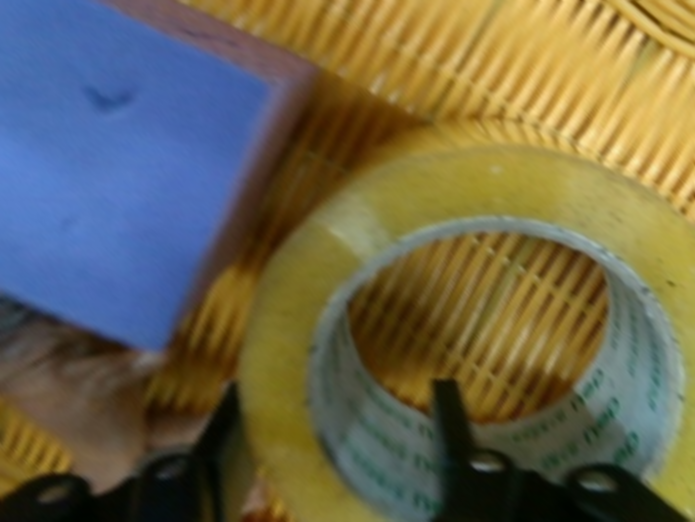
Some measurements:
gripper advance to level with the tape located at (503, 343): 16 mm
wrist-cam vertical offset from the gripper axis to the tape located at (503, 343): 12 mm up
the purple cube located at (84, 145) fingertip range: 96 mm
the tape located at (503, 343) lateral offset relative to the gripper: 45 mm right
